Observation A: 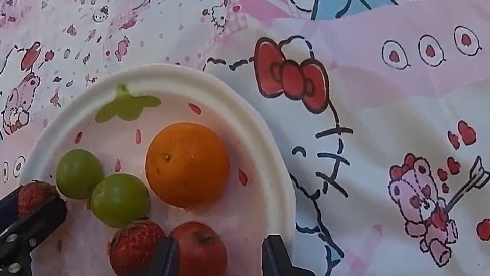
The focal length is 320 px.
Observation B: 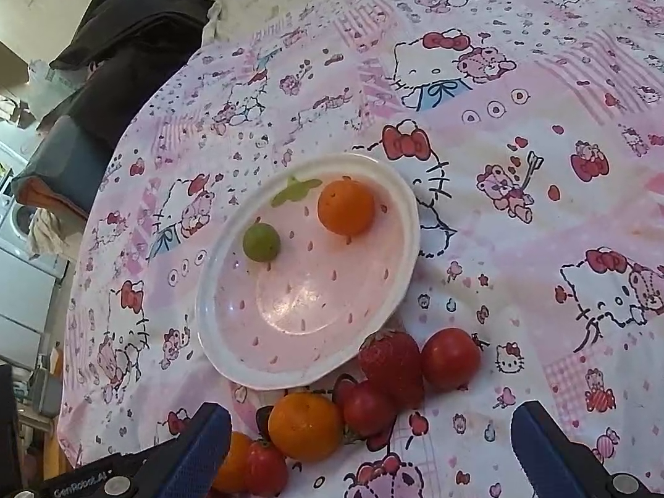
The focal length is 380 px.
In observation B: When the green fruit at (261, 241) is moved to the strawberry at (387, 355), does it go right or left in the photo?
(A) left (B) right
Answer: B
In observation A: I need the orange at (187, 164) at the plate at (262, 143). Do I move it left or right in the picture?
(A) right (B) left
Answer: A
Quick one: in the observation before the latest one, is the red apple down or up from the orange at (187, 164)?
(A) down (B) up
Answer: A
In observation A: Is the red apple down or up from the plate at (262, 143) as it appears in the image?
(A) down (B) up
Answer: A
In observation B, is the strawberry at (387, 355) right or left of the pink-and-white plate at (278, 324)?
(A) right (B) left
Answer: A
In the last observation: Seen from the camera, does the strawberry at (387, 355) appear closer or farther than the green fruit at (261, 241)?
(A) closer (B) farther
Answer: A
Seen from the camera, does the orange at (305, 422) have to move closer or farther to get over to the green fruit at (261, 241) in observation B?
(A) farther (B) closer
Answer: A
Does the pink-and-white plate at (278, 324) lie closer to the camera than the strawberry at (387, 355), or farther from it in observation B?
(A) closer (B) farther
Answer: B
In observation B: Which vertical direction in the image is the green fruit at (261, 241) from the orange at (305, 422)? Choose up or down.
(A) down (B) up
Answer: B
